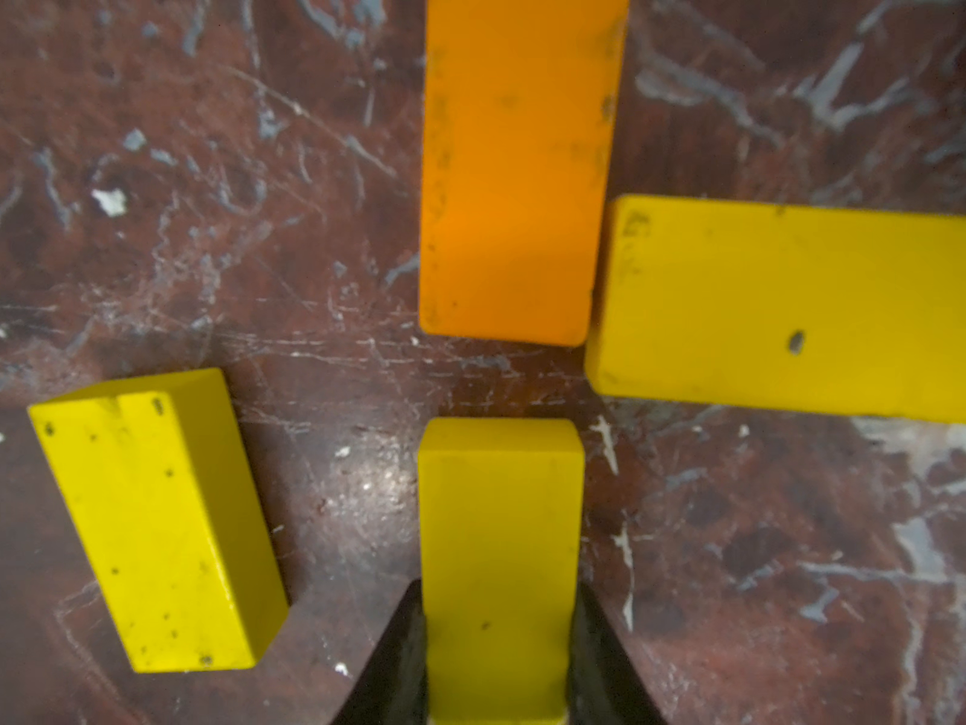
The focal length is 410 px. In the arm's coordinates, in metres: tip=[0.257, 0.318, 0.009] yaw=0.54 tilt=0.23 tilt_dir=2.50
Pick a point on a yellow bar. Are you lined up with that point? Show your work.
Yellow bar: pixel (502, 472)
Where the gripper would land: (496, 597)
Error right in the image ≈ 0.002 m
Error up in the image ≈ 0.036 m
Image right, in the arm's axes = (cos(yaw), sin(yaw)) = (cos(0.54), sin(0.54)) = (0.858, 0.514)
Image up, in the arm's axes = (-sin(yaw), cos(yaw)) = (-0.514, 0.858)
Move = error right × image right + error up × image up = 0.002 × (0.858, 0.514) + 0.036 × (-0.514, 0.858) = (-0.017, 0.032) m
Target = tip + move = (0.257, 0.318) + (-0.017, 0.032) = (0.240, 0.350) m
Distance to move = √((-0.017)² + 0.032²) = 0.036 m
Lined up (within 0.02 m)? 0.036 ≥ 0.02, so no
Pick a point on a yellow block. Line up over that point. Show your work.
Yellow block: pixel (140, 439)
Where the gripper would land: (496, 597)
Error right in the image ≈ -0.067 m
Error up in the image ≈ 0.040 m
Image right, in the arm's axes = (cos(yaw), sin(yaw)) = (cos(0.54), sin(0.54)) = (0.858, 0.514)
Image up, in the arm's axes = (-sin(yaw), cos(yaw)) = (-0.514, 0.858)
Move = error right × image right + error up × image up = -0.067 × (0.858, 0.514) + 0.040 × (-0.514, 0.858) = (-0.078, 0.000) m
Target = tip + move = (0.257, 0.318) + (-0.078, 0.000) = (0.179, 0.318) m
Distance to move = √((-0.078)² + 0.000²) = 0.078 m
Lined up before moving (within 0.02 m)? 0.078 ≥ 0.02, so no
